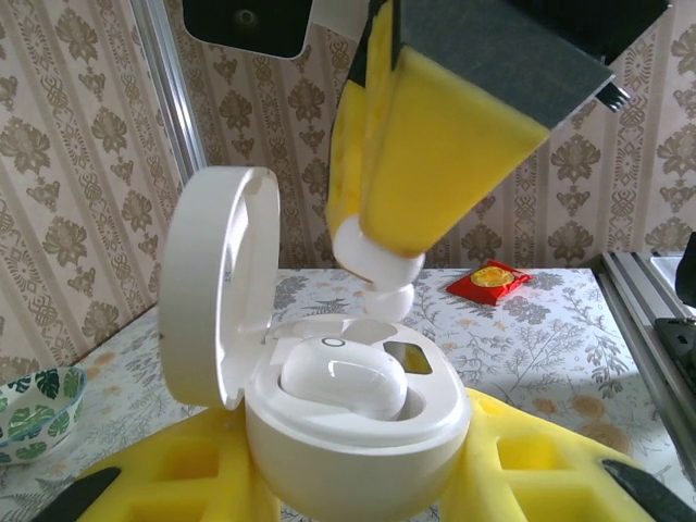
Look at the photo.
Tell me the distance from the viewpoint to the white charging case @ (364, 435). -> Its depth is about 7 centimetres.
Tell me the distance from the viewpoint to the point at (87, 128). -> Its depth is about 64 centimetres.
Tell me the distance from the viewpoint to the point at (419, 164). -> Its depth is about 9 centimetres.
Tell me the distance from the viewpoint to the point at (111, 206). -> Its depth is about 68 centimetres.
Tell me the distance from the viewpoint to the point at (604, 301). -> Its depth is about 56 centimetres.
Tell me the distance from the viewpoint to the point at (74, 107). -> Its depth is about 62 centimetres.
